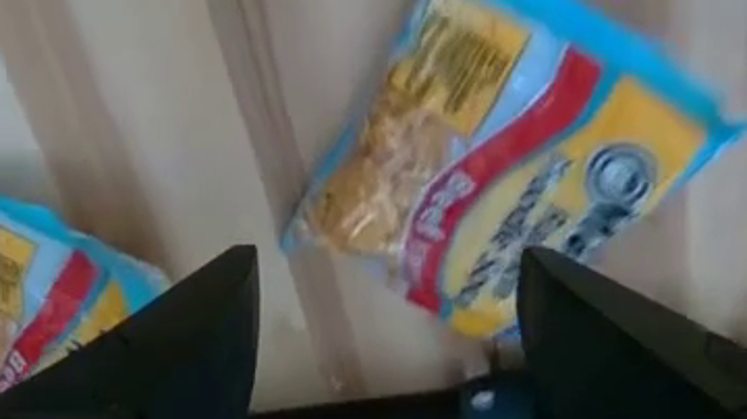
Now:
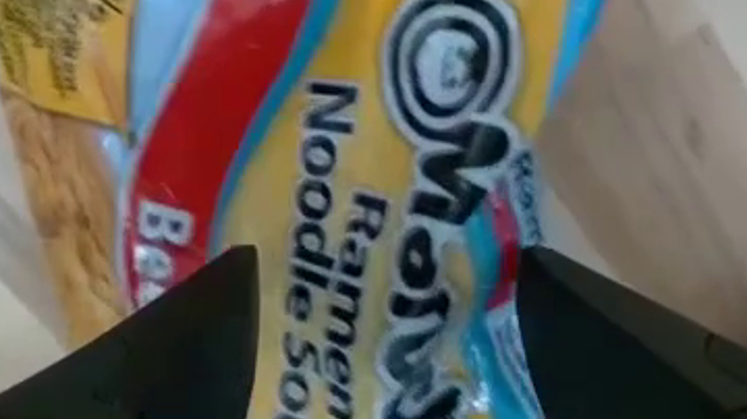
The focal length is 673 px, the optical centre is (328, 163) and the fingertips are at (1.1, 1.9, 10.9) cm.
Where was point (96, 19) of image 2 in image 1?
[480, 86]
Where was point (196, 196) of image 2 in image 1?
[481, 178]
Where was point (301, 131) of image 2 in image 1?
[537, 170]
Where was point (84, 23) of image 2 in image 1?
[474, 85]
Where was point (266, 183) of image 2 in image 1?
[510, 186]
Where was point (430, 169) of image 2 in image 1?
[598, 210]
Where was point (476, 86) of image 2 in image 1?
[630, 186]
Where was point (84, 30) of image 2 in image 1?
[473, 88]
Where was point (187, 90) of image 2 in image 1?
[507, 133]
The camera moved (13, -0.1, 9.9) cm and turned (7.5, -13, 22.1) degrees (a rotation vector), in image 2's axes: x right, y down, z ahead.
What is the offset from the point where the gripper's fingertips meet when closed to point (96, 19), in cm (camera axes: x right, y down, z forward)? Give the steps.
Match in image 1: (480, 86)
Lens distortion: small
With the camera's turn undone = (480, 86) rotated by (-7.5, 13, -22.1) degrees = (618, 85)
Disparity in x = 618 − 96 = 522 px
Pixels from centre = 618 − 328 = 290 px
Depth = (focal length × move right − pixels from centre × move ahead) ÷ disparity = (673 × 13 − 290 × 9.9) ÷ 522 = (8749 − 2871) ÷ 522 = 5878 ÷ 522 = 11.3 cm
Right of the camera = (x − centre x) × depth ÷ focal length = (96 − 328) × 11.3 ÷ 673 = -3.9 cm
Down from the camera = (y − centre y) × depth ÷ focal length = (19 − 163) × 11.3 ÷ 673 = -2.4 cm
From the fingertips = (right, down, depth) − fingertips = (-3.9, -2.4, 11.3) − (1.1, 1.9, 10.9) = (-5.0, -4.3, 0.4) cm
Between the fingers? no
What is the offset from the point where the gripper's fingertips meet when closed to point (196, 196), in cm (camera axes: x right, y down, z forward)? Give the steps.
Match in image 1: (481, 178)
Lens distortion: small
With the camera's turn undone = (481, 178) rotated by (-7.5, 13, -22.1) degrees = (663, 175)
Disparity in x = 663 − 196 = 467 px
Pixels from centre = 663 − 328 = 335 px
Depth = (focal length × move right − pixels from centre × move ahead) ÷ disparity = (673 × 13 − 335 × 9.9) ÷ 467 = (8749 − 3316.5) ÷ 467 = 5432.5 ÷ 467 = 11.6 cm
Right of the camera = (x − centre x) × depth ÷ focal length = (196 − 328) × 11.6 ÷ 673 = -2.3 cm
Down from the camera = (y − centre y) × depth ÷ focal length = (196 − 163) × 11.6 ÷ 673 = 0.6 cm
From the fingertips = (right, down, depth) − fingertips = (-2.3, 0.6, 11.6) − (1.1, 1.9, 10.9) = (-3.4, -1.3, 0.7) cm
Between the fingers? maybe
